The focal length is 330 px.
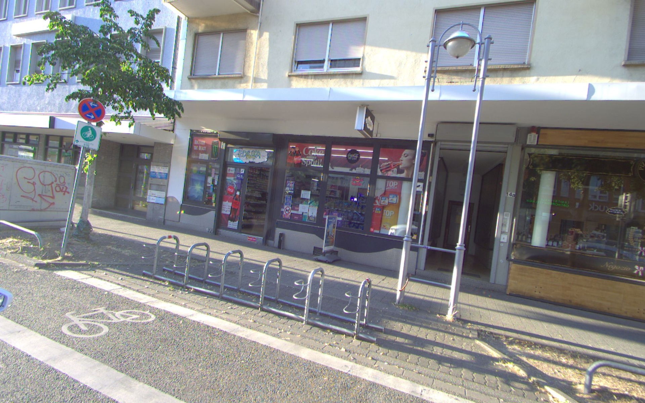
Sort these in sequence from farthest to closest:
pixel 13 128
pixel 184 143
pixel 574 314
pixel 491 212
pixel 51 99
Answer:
pixel 51 99
pixel 13 128
pixel 184 143
pixel 491 212
pixel 574 314

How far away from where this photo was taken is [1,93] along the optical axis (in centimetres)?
1594

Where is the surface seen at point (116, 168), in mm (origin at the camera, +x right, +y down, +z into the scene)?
(-8693, -1687, 13857)

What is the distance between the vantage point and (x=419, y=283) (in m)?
7.56

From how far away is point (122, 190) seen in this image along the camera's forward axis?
14.2m

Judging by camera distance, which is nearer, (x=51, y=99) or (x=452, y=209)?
(x=452, y=209)

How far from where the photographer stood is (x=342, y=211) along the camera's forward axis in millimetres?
10510

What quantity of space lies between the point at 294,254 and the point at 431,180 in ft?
13.4

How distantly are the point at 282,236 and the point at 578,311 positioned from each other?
23.4ft

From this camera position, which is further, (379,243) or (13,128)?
(13,128)

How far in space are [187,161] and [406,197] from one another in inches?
294

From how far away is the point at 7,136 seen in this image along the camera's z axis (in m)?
16.0

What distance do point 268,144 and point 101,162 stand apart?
805 cm

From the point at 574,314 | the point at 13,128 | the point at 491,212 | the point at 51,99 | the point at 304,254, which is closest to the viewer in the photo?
the point at 574,314

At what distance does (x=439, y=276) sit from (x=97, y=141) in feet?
25.5

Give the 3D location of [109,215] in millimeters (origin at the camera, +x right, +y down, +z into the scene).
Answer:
(-8138, 175, 12579)

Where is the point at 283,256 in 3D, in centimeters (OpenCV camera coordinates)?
(-108, 115, 875)

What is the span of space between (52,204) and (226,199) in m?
4.43

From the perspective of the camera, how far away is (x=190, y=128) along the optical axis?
11.3 m

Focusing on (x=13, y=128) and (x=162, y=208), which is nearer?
(x=162, y=208)

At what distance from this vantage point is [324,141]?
934cm

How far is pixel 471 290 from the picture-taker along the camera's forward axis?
7396 mm

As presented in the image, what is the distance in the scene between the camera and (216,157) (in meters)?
10.9
